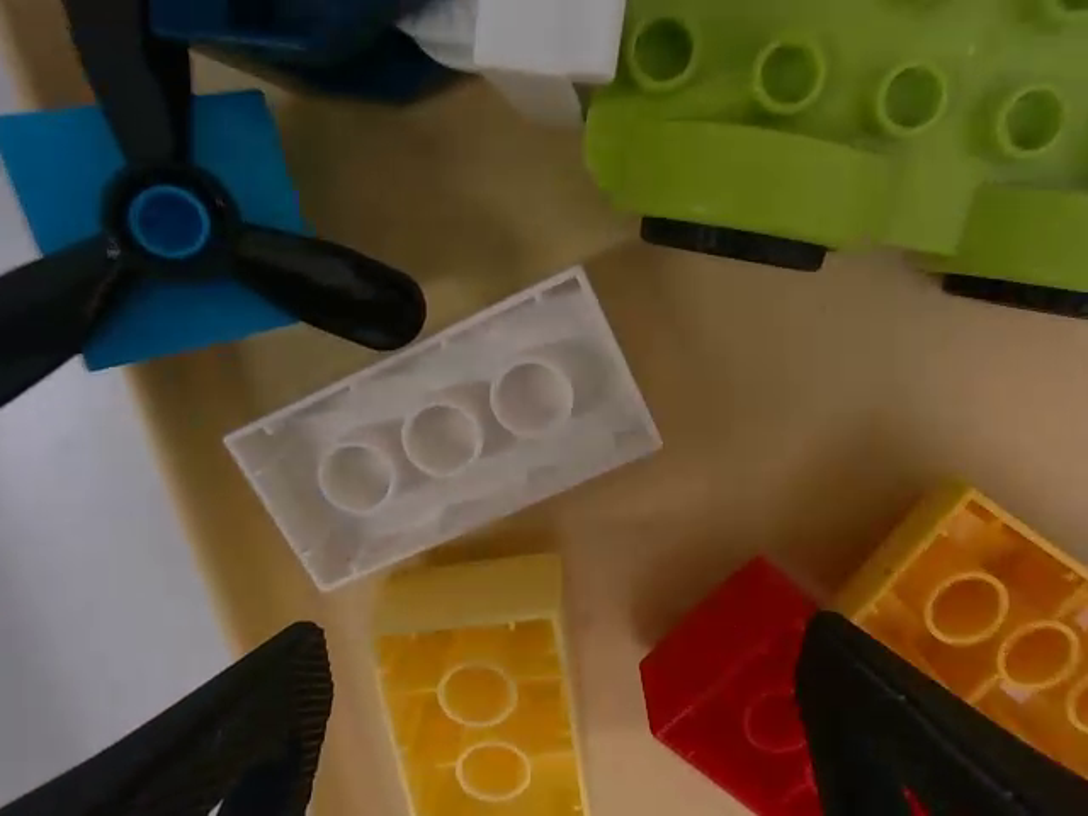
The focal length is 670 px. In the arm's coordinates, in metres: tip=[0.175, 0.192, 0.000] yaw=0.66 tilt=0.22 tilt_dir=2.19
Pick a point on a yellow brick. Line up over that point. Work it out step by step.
Yellow brick: pixel (483, 708)
Spot straight below the gripper: (560, 580)
Error right in the picture ~ -0.014 m
Error up in the picture ~ -0.022 m
Picture right, in the arm's axes = (cos(yaw), sin(yaw)) = (cos(0.66), sin(0.66)) = (0.790, 0.613)
Picture up, in the arm's axes = (-sin(yaw), cos(yaw)) = (-0.613, 0.790)
Move = error right * picture right + error up * picture up = -0.014 * (0.790, 0.613) + (-0.022) * (-0.613, 0.790) = (0.002, -0.026) m
New position = tip + move = (0.175, 0.192) + (0.002, -0.026) = (0.177, 0.166) m
Length of the move = sqrt(0.002**2 + (-0.026)**2) = 0.026 m
Lined up already (within 0.02 m)? 0.026 >= 0.02, so no
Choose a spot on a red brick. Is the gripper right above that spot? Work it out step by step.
Red brick: pixel (740, 672)
Spot straight below the gripper: (560, 580)
Error right in the picture ~ 0.031 m
Error up in the picture ~ -0.014 m
Picture right, in the arm's axes = (cos(yaw), sin(yaw)) = (cos(0.66), sin(0.66)) = (0.790, 0.613)
Picture up, in the arm's axes = (-sin(yaw), cos(yaw)) = (-0.613, 0.790)
Move = error right * picture right + error up * picture up = 0.031 * (0.790, 0.613) + (-0.014) * (-0.613, 0.790) = (0.033, 0.008) m
New position = tip + move = (0.175, 0.192) + (0.033, 0.008) = (0.208, 0.200) m
Length of the move = sqrt(0.033**2 + 0.008**2) = 0.034 m
Lined up (within 0.02 m)? 0.034 >= 0.02, so no
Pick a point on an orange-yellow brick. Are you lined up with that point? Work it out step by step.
Orange-yellow brick: pixel (986, 612)
Spot straight below the gripper: (560, 580)
Error right in the picture ~ 0.073 m
Error up in the picture ~ -0.005 m
Picture right, in the arm's axes = (cos(yaw), sin(yaw)) = (cos(0.66), sin(0.66)) = (0.790, 0.613)
Picture up, in the arm's axes = (-sin(yaw), cos(yaw)) = (-0.613, 0.790)
Move = error right * picture right + error up * picture up = 0.073 * (0.790, 0.613) + (-0.005) * (-0.613, 0.790) = (0.061, 0.041) m
New position = tip + move = (0.175, 0.192) + (0.061, 0.041) = (0.236, 0.233) m
Length of the move = sqrt(0.061**2 + 0.041**2) = 0.073 m
Lined up (within 0.02 m)? 0.073 >= 0.02, so no
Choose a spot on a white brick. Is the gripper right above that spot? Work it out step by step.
White brick: pixel (444, 425)
Spot straight below the gripper: (560, 580)
Error right in the picture ~ -0.020 m
Error up in the picture ~ 0.027 m
Picture right, in the arm's axes = (cos(yaw), sin(yaw)) = (cos(0.66), sin(0.66)) = (0.790, 0.613)
Picture up, in the arm's axes = (-sin(yaw), cos(yaw)) = (-0.613, 0.790)
Move = error right * picture right + error up * picture up = -0.020 * (0.790, 0.613) + 0.027 * (-0.613, 0.790) = (-0.032, 0.009) m
New position = tip + move = (0.175, 0.192) + (-0.032, 0.009) = (0.143, 0.201) m
Length of the move = sqrt((-0.032)**2 + 0.009**2) = 0.033 m
Lined up (within 0.02 m)? 0.033 >= 0.02, so no
